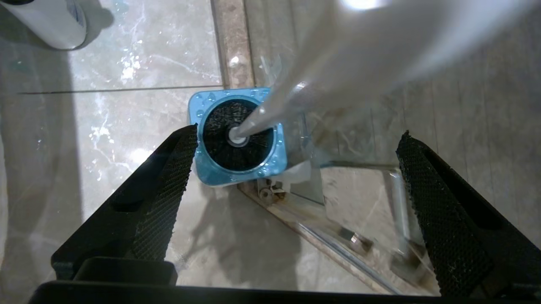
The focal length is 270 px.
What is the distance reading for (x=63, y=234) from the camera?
39.0 centimetres

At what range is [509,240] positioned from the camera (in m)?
0.07

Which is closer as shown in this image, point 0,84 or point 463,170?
point 0,84

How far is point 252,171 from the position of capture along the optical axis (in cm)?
30.9

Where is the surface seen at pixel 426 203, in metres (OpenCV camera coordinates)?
(0.056, 0.019, 0.098)

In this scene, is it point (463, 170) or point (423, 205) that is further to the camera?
point (463, 170)

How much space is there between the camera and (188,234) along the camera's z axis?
17.81 inches

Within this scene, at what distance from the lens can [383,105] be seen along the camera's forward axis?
1.806ft

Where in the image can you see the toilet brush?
[270,111]

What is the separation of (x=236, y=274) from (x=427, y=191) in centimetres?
44.8

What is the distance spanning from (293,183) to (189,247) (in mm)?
224

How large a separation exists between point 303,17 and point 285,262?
0.46m

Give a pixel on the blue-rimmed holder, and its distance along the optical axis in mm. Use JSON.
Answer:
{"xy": [237, 137], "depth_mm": 300}

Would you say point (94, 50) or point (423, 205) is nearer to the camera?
point (423, 205)

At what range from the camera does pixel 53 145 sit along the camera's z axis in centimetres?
38.5

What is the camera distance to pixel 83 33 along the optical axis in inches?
15.07

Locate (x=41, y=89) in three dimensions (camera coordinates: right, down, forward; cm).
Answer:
(-32.6, -8.8, 37.9)

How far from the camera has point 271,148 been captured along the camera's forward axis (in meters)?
0.31

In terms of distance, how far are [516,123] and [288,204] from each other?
0.67 meters
